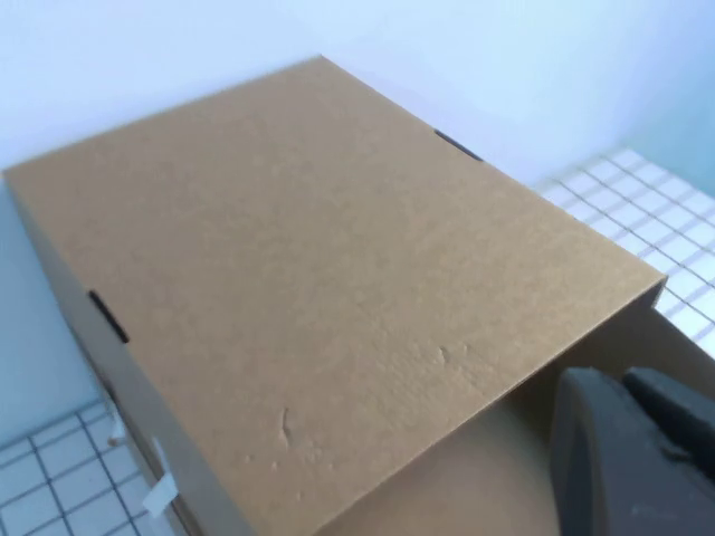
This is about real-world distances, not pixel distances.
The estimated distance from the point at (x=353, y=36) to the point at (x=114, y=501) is 44.6 centimetres.
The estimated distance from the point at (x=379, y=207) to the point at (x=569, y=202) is 57.1 centimetres.
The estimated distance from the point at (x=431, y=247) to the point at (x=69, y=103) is 24.4 centimetres.
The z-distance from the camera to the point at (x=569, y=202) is 88.2 centimetres.
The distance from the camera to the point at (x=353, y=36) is 51.7 centimetres.
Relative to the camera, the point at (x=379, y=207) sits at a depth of 37.7 centimetres.
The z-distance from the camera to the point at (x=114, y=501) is 60.6 centimetres.
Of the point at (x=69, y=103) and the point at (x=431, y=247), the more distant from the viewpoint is the point at (x=69, y=103).
